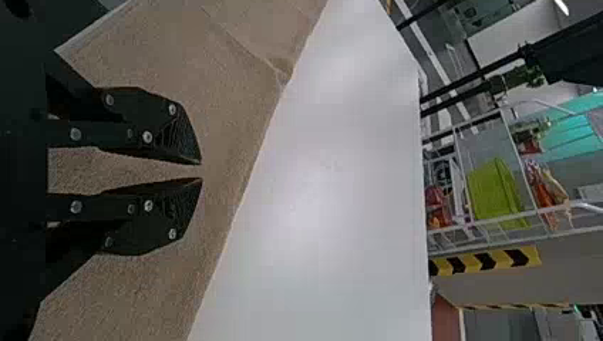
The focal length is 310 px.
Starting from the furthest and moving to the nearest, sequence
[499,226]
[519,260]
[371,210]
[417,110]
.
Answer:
[519,260] → [499,226] → [417,110] → [371,210]

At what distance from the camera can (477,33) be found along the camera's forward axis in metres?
9.76

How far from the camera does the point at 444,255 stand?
221.0 centimetres

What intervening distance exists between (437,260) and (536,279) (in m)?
0.63

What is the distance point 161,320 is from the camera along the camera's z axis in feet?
0.71

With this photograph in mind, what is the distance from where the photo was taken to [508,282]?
2.17 metres

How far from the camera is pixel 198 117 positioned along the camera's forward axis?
0.968 ft

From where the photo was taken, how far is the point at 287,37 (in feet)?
1.46

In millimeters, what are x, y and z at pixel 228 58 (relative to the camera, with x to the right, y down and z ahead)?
(-87, -123, 342)

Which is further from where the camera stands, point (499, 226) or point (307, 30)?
point (499, 226)

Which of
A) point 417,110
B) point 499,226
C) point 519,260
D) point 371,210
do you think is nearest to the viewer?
point 371,210

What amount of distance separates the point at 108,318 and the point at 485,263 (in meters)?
2.38

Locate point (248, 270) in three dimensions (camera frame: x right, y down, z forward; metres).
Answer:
(-0.055, 0.096, 0.291)

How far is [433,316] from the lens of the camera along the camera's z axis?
7.815 feet

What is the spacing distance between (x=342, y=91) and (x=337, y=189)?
21.1cm

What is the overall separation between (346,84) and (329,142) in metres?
0.17

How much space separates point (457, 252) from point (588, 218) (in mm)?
751

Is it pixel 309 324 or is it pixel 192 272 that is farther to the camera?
pixel 309 324

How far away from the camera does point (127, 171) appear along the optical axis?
232mm

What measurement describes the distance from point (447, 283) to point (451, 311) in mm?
460

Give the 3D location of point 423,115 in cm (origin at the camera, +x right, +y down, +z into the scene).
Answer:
(98.3, -45.0, 259.1)

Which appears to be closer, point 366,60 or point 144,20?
point 144,20

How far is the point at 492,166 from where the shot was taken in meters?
1.66
